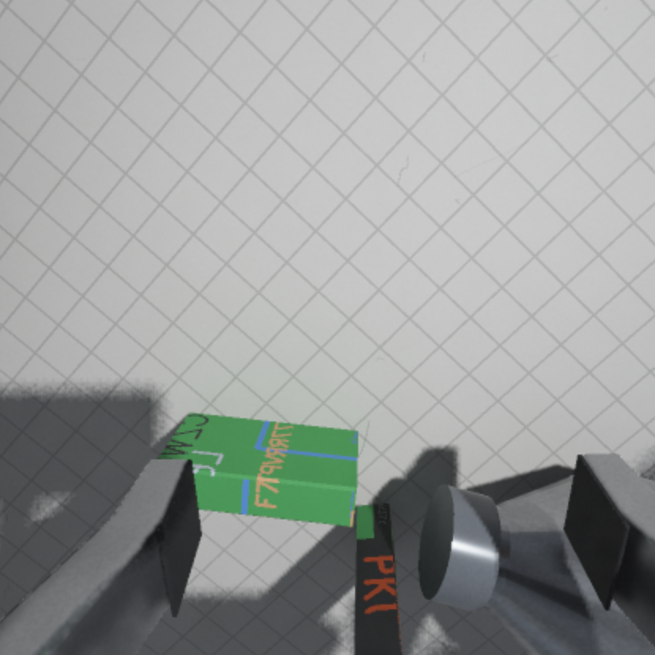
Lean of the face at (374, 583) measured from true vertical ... 0 deg
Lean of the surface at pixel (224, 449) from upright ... 0 deg
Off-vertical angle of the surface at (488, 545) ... 46 deg
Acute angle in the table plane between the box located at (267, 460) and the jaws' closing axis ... 6 deg
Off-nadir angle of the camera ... 19 deg
